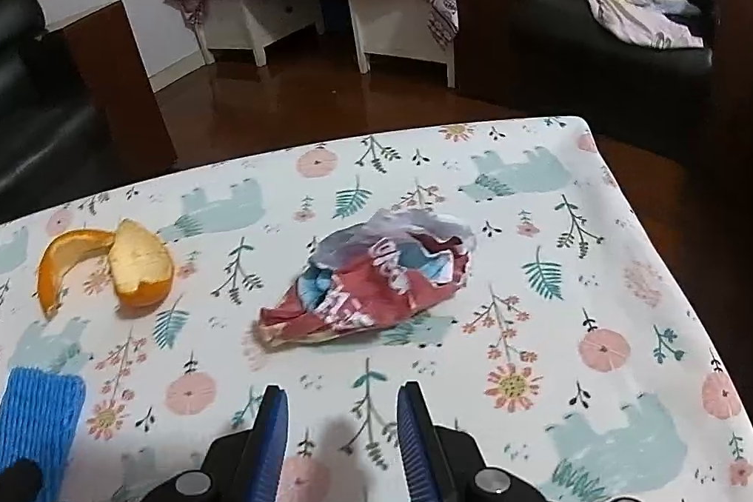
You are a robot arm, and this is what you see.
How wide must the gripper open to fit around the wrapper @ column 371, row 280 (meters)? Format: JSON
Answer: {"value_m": 0.045}
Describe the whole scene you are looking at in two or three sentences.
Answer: My gripper's two fingers reach in from the bottom of the view over a table covered with a white printed cloth. A crumpled red and blue wrapper lies near the middle, with orange peel to the left and a ribbed blue item at the left edge. Behind the table are a shiny brown floor, dark seating and some white furniture.
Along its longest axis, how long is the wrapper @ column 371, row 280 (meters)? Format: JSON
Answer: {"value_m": 0.100}
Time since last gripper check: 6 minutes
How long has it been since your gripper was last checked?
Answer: It has been 6 minutes since my gripper was last checked.
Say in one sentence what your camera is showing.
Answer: A gripper is positioned over a table with a patterned cloth, where a crumpled wrapper, some orange peel and a blue cloth-like item are lying.
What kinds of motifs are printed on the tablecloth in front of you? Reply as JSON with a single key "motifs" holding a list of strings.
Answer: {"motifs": ["bears", "flowers", "leafy sprigs"]}
